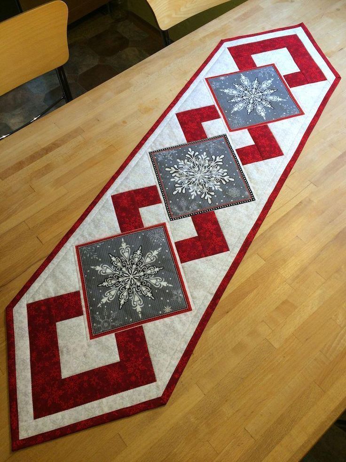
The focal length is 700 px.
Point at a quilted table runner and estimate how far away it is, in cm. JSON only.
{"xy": [161, 238], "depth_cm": 145.6}
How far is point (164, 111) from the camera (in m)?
1.64
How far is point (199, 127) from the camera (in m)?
1.62
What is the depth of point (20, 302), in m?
1.39
